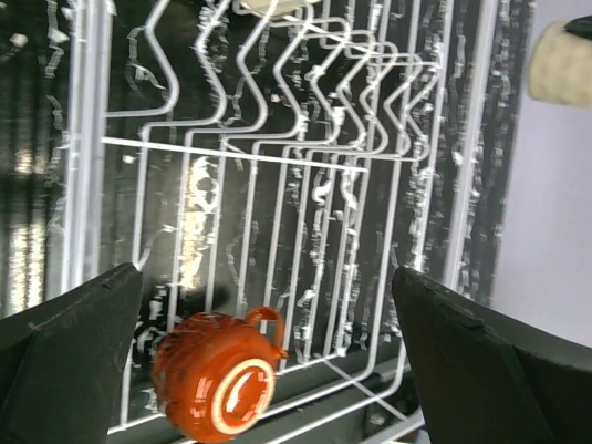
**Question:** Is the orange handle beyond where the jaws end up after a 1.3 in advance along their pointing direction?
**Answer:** yes

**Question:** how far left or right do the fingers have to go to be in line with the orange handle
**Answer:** 0.3 in left

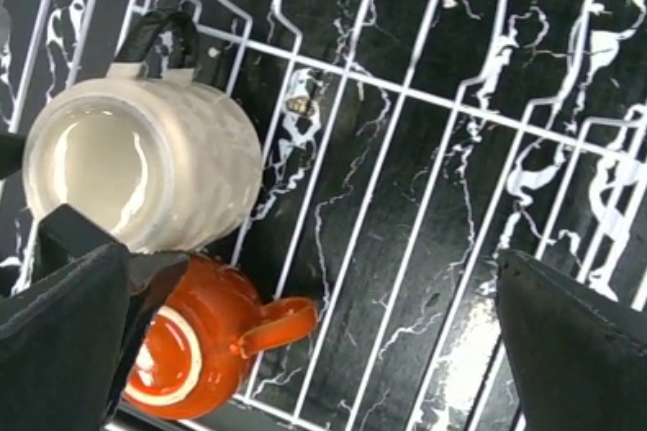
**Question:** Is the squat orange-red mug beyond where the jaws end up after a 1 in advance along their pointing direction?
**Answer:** yes

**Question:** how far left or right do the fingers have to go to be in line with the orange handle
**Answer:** 0.3 in left

